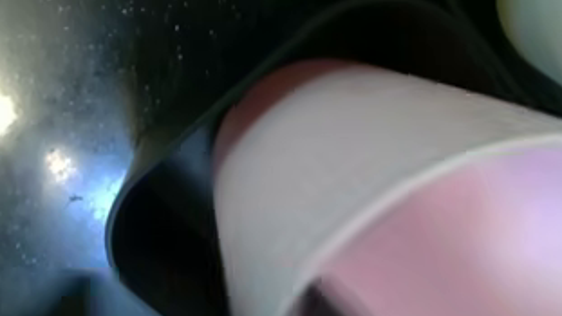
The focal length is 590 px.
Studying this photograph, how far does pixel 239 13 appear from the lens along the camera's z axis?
15.3 cm

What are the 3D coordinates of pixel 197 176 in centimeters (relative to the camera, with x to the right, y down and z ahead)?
(-2.4, 0.5, 16.3)

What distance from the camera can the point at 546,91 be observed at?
0.171 m

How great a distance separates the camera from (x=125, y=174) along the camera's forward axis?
0.524 ft

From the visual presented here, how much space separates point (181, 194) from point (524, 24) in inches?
3.86

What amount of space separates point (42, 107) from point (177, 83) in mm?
37

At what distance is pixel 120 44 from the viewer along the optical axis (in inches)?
5.74

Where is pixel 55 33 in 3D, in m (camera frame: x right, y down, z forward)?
(-0.057, -0.032, 0.139)

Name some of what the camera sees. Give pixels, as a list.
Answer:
- pink cup [467,230]

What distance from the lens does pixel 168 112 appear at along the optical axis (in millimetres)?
153

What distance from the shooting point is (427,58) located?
15.9 cm

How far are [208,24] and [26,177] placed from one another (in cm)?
6.5

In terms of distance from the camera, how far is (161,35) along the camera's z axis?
0.487 ft

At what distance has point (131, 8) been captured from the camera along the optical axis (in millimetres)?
143
